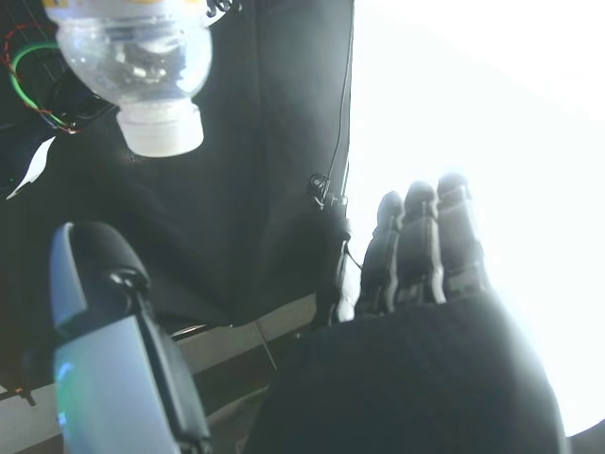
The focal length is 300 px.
Depth reading at the surface at column 161, row 307, in inches?

33

Tell me the distance from the viewpoint to the surface at column 129, row 230. In inches, please.

26

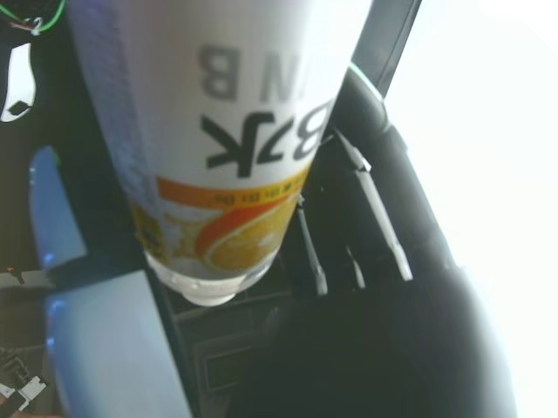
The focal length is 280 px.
Depth reading at the surface at column 387, row 85, in inches?

18

Tell me the distance from the viewpoint to the surface at column 377, row 43. In inches, please.

17

